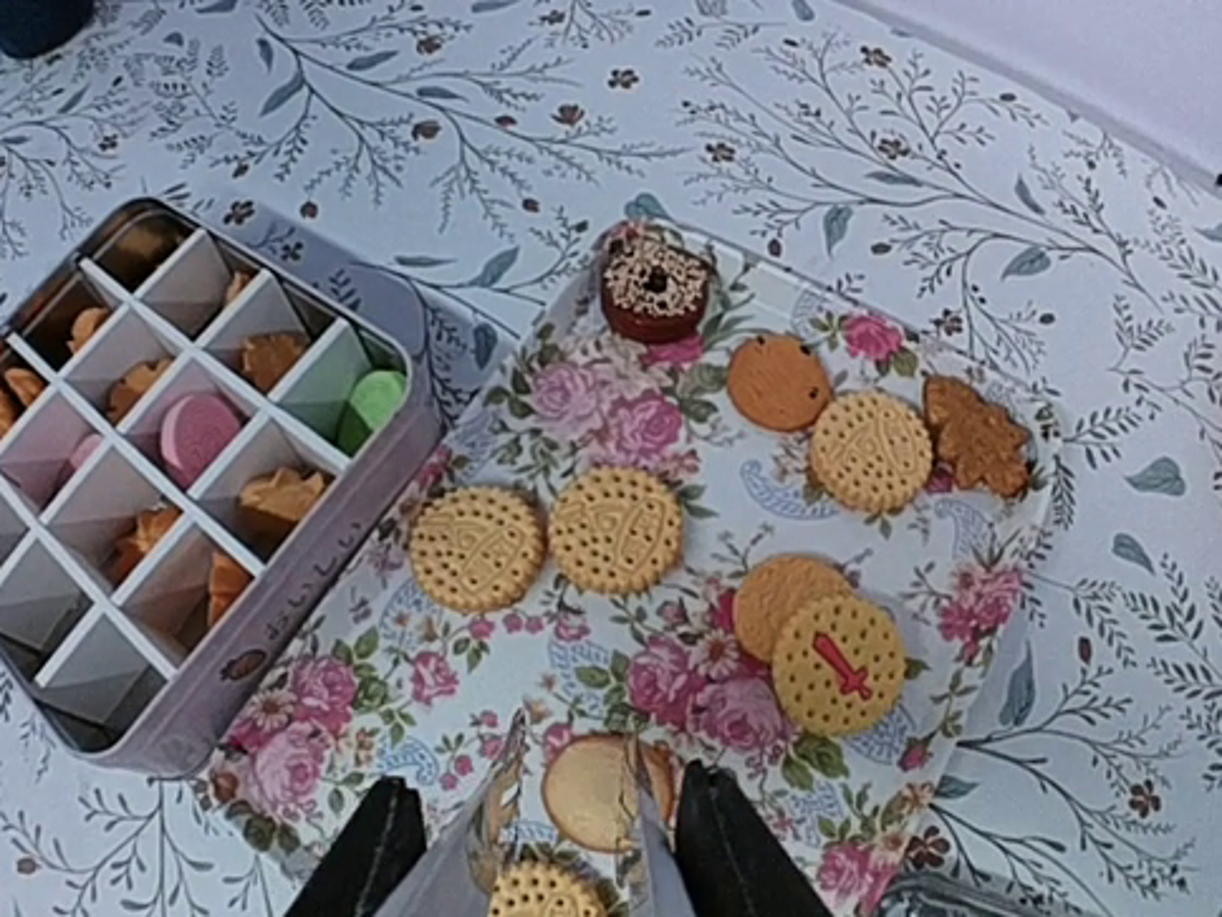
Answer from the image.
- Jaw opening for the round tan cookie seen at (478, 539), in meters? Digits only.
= 0.048
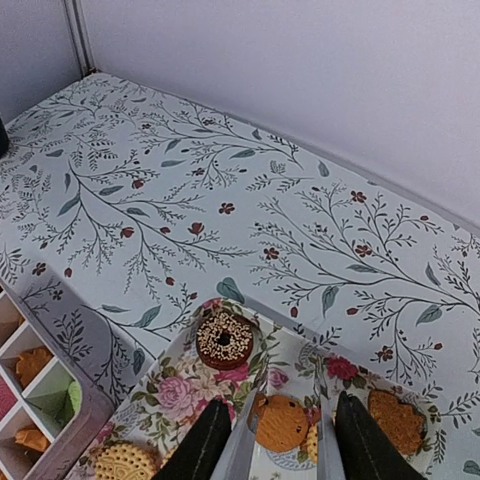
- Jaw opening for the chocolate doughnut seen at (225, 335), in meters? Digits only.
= 0.042
